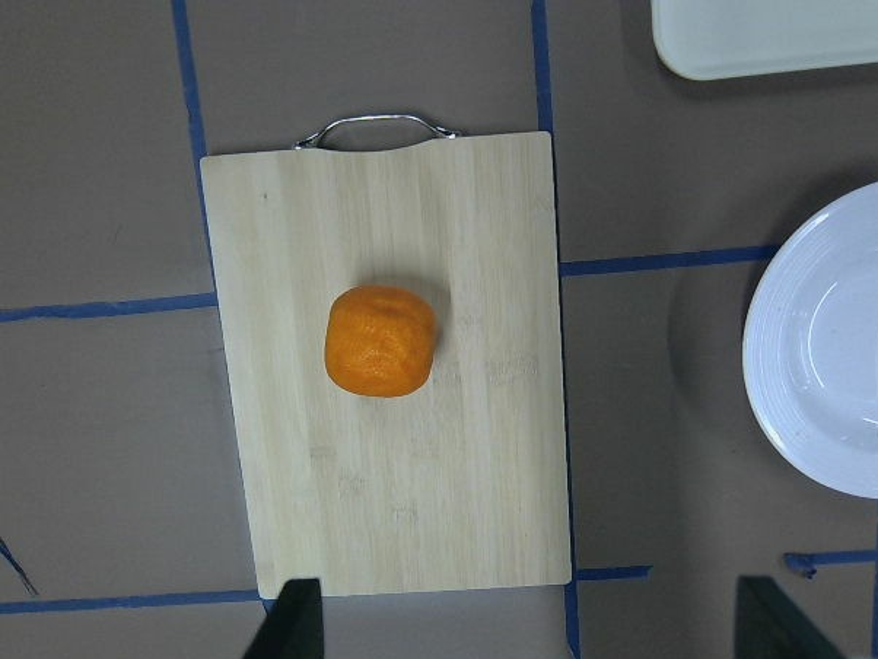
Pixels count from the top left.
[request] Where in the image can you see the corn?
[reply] I don't see the corn anywhere in the frame.
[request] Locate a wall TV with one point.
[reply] I don't see the wall TV anywhere in the frame.
